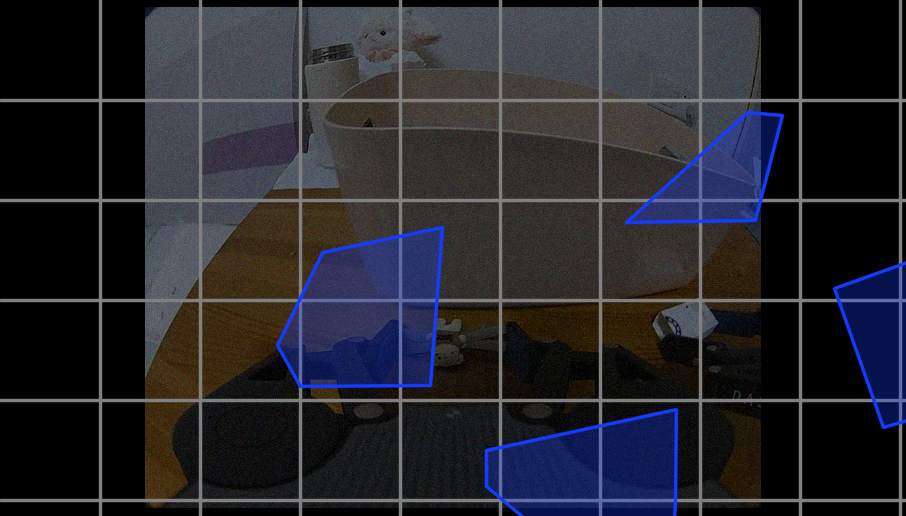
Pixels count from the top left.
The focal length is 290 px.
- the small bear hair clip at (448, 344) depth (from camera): 5.8 inches.
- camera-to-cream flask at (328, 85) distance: 10.0 inches.
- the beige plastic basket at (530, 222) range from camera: 5.1 inches.
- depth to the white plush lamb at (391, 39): 15.0 inches.
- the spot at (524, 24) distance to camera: 16.8 inches.
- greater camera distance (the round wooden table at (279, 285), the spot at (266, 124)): The spot at (266, 124).
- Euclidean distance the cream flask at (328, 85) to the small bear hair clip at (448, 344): 11.6 inches.
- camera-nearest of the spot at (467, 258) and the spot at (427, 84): The spot at (467, 258).
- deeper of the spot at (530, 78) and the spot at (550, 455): The spot at (530, 78).
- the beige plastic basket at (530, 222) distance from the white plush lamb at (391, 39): 18.2 inches.
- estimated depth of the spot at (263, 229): 9.5 inches.
